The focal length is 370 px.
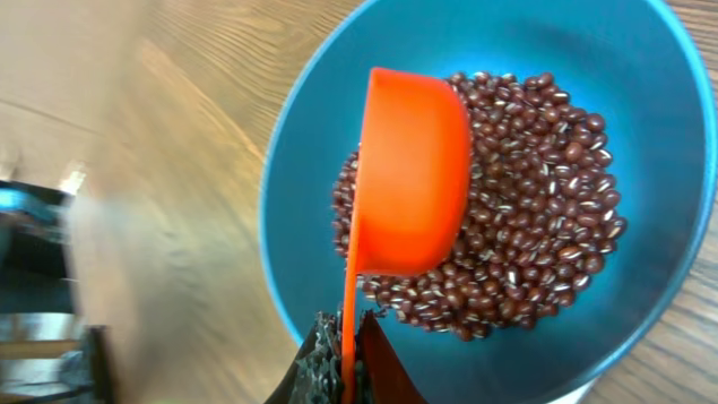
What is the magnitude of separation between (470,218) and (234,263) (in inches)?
10.51

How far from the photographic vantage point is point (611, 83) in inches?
5.28

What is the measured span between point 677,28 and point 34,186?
1025 mm

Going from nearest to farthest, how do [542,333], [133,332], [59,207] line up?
[542,333] → [133,332] → [59,207]

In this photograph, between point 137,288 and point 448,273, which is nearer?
point 448,273

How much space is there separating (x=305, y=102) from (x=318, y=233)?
6.9cm

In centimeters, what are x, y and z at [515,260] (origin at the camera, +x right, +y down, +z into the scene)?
(6.5, 2.4, 15.2)

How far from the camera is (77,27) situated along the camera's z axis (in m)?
0.668

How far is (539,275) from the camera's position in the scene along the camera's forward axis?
0.482 feet

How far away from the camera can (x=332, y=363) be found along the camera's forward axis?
0.221 ft

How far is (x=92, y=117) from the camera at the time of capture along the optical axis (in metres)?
0.759

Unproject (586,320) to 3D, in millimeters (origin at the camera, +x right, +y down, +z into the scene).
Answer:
(79, 41, 127)

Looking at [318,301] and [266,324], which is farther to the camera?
[266,324]

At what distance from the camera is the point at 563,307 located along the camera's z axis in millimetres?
143

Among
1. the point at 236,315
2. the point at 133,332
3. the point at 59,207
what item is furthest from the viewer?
the point at 59,207

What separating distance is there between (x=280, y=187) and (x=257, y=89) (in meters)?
0.255

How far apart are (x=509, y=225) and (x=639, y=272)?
0.167 ft

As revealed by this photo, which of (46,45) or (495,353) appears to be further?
(46,45)

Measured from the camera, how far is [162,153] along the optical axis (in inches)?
20.84

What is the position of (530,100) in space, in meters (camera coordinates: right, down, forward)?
(0.077, -0.046, 0.165)

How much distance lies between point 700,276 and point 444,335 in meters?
0.110

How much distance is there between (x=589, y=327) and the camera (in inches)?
4.70

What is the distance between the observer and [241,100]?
1.382 ft
